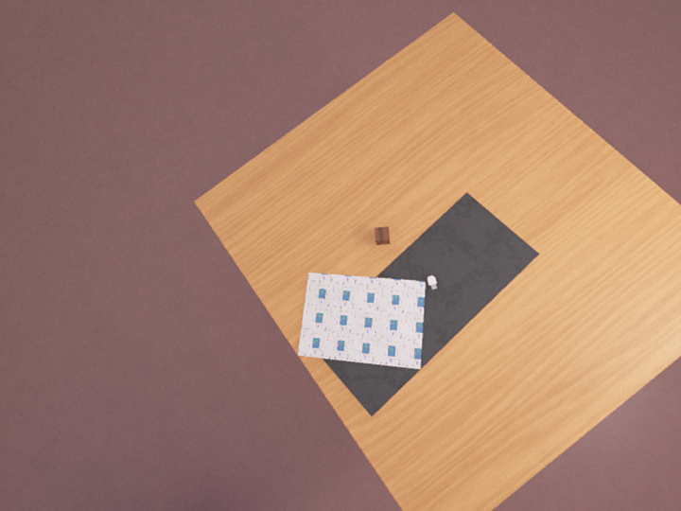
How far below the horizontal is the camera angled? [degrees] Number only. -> 72
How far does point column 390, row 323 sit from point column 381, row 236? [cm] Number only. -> 21.6
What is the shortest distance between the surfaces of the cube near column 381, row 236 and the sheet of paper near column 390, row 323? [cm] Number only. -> 8.7
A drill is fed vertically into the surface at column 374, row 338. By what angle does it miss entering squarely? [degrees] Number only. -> 0
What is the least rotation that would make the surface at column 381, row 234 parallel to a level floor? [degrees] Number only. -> 0
